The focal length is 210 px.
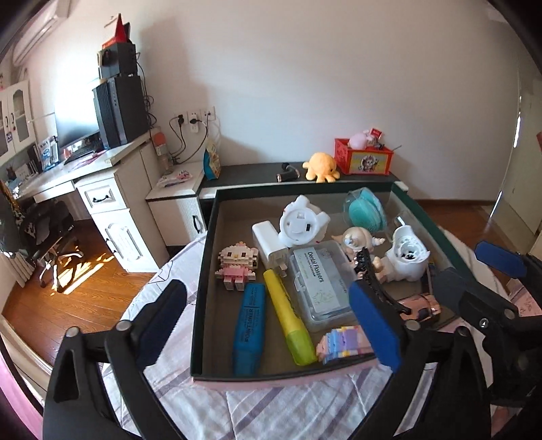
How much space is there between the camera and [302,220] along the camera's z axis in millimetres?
209

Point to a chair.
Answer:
(44,233)

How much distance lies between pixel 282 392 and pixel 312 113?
1.283 m

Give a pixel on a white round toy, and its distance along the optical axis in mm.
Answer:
(301, 221), 209 mm

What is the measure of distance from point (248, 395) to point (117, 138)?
1.142 m

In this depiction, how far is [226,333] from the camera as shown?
0.173 metres

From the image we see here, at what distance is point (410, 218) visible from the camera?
25.3 centimetres

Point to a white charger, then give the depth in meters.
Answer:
(271,241), 0.216 meters

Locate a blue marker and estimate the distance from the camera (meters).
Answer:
[249,324], 0.170 meters

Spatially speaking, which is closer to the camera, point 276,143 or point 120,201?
point 120,201

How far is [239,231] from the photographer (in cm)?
28.5

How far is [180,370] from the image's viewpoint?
0.465ft

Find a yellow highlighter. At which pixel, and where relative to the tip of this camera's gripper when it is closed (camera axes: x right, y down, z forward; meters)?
(289, 317), offset (0.020, 0.048, 0.038)

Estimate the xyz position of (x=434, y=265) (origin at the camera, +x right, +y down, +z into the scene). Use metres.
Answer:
(0.213, 0.054, 0.197)

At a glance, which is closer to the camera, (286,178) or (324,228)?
(324,228)

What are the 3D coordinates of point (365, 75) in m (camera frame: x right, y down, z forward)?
(0.612, -0.910, 0.942)

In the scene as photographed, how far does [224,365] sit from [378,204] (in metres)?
0.257

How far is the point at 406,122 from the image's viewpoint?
43.68 inches

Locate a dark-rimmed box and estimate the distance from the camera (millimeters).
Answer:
[208, 258], 196 millimeters

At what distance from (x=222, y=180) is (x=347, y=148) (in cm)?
72.1

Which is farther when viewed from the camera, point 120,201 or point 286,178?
point 286,178

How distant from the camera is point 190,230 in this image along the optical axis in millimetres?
1104

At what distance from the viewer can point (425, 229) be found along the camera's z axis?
0.722 ft
